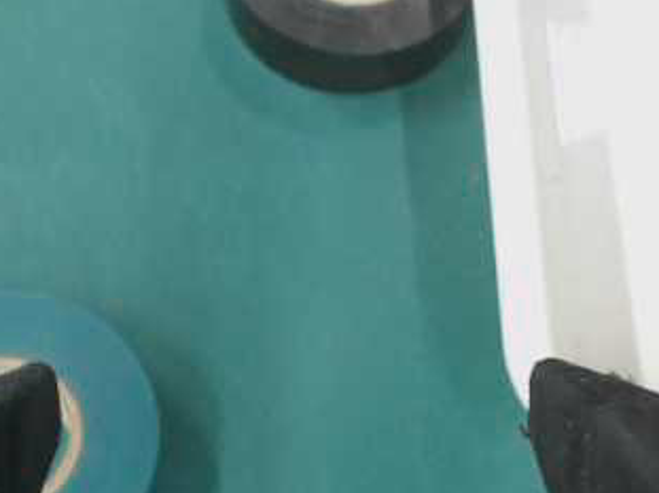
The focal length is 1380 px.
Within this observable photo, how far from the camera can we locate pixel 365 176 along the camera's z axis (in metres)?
0.35

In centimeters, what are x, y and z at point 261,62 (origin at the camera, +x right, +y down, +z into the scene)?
(-1.8, -4.8, 36.4)

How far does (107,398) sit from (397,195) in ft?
0.31

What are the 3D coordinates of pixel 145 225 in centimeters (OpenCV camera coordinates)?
(-4.5, -0.5, 34.0)

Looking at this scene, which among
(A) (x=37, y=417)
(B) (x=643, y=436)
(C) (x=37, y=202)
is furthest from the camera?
(C) (x=37, y=202)

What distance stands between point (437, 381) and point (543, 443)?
7.04 inches

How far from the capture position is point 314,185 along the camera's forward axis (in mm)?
349

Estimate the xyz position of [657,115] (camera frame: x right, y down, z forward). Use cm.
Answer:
(8.5, -3.4, 36.3)

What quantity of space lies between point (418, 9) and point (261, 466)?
124mm

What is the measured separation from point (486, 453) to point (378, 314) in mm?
43

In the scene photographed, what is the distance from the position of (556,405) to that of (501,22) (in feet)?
0.64

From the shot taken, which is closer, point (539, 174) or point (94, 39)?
point (539, 174)

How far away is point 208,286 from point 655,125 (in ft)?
0.41

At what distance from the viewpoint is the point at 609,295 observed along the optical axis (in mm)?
338

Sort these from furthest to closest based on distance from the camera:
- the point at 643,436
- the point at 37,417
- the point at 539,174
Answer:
the point at 539,174, the point at 37,417, the point at 643,436

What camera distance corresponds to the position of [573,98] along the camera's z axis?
364 mm

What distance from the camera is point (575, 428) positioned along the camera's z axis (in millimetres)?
135

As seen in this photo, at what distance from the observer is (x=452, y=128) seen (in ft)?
1.18

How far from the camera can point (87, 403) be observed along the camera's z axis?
0.30 metres

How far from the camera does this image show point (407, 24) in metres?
0.35

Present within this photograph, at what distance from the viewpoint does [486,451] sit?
0.32 metres

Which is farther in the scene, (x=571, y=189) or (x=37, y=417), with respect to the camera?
(x=571, y=189)

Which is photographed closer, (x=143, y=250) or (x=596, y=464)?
(x=596, y=464)
